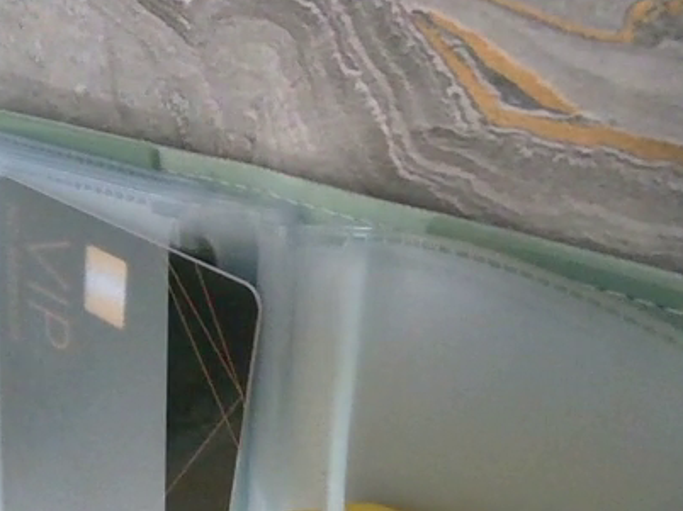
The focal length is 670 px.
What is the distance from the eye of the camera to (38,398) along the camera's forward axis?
0.411 ft

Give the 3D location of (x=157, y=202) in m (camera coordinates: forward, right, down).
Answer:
(0.102, -0.028, -0.008)

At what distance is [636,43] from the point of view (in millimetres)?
69

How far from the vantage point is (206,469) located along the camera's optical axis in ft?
0.344

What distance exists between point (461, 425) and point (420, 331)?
13 mm

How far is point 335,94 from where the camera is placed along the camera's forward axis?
87mm

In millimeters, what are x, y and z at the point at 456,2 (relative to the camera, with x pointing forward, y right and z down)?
(77, 13, -29)

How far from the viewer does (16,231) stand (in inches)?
4.74

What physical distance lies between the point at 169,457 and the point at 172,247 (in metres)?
0.036

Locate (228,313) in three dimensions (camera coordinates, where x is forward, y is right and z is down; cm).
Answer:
(9.7, -1.7, 0.9)

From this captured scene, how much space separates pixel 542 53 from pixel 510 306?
0.094ft

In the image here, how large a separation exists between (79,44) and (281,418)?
6.9 cm

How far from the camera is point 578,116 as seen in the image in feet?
0.239

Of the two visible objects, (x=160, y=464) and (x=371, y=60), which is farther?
(x=160, y=464)

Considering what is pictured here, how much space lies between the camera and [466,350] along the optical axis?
8.2cm

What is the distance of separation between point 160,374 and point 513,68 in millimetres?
70

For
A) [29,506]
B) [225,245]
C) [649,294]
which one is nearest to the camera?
[649,294]

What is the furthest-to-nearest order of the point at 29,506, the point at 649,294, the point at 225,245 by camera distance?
the point at 29,506 > the point at 225,245 > the point at 649,294

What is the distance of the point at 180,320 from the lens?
0.102 meters

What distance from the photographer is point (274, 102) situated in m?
0.092

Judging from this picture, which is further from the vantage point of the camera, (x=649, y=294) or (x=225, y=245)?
(x=225, y=245)
